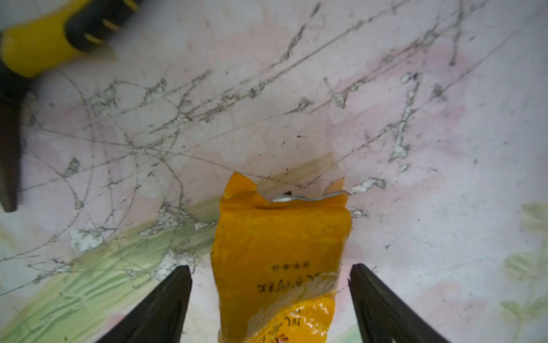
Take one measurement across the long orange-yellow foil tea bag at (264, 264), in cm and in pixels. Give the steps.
True size ≈ 5.6 cm
Endpoints: (211, 254), (337, 278)
Size in the image = √((337 − 211)² + (278 − 254)²) = 128 px
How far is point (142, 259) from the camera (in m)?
0.112
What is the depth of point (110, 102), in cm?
9.1
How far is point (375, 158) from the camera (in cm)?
9.8
